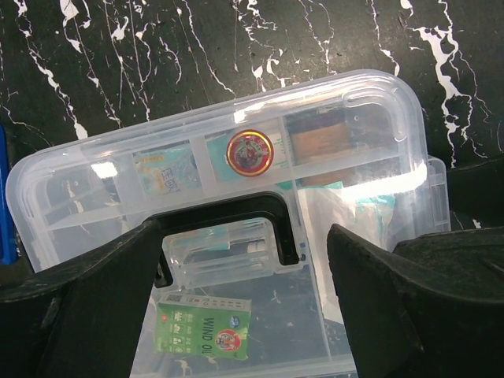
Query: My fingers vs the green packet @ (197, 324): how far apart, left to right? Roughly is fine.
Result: left 3 centimetres
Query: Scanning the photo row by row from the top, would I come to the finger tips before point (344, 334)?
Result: yes
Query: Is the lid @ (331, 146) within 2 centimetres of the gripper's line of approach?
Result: no
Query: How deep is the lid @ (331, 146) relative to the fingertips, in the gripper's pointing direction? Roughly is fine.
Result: roughly 3 centimetres
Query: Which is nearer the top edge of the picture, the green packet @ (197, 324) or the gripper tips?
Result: the gripper tips
